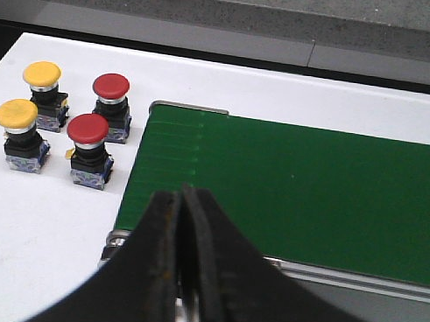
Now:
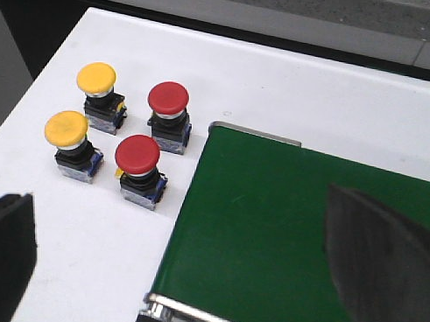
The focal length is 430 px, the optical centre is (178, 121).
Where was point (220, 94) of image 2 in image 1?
[153, 95]
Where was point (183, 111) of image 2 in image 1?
[125, 99]
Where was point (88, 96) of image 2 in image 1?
[34, 91]
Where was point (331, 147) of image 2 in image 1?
hidden
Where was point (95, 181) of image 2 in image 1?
[44, 171]
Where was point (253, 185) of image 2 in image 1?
[193, 145]
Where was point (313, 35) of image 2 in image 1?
[228, 45]
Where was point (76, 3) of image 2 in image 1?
[10, 29]
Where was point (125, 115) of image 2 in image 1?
[67, 116]
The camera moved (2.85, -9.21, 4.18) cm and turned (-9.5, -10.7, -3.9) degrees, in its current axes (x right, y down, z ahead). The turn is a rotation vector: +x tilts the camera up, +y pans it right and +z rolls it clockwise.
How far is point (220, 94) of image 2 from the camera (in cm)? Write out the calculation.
Same point in image 1: (153, 95)
Lens distortion: small
Without the rotation = (153, 95) rotated by (9.5, 10.7, 3.9) degrees = (239, 23)
Shift in y = 23 - 94 = -71 px
Pixels from centre = 23 - 121 = -98 px
Depth = (focal length × move down - pixels from centre × move ahead) / shift = (430 × (-9.21) - (-98) × 4.18) / (-71) = (-3960.3 - (-409.64)) / (-71) = -3550.66 / (-71) = 50.0 cm
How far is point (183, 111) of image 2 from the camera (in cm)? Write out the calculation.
Same point in image 1: (125, 99)
Lens distortion: small
Without the rotation = (125, 99) rotated by (9.5, 10.7, 3.9) degrees = (210, 25)
Shift in y = 25 - 111 = -86 px
Pixels from centre = 25 - 121 = -96 px
Depth = (focal length × move down - pixels from centre × move ahead) / shift = (430 × (-9.21) - (-96) × 4.18) / (-86) = (-3960.3 - (-401.28)) / (-86) = -3559.02 / (-86) = 41.4 cm
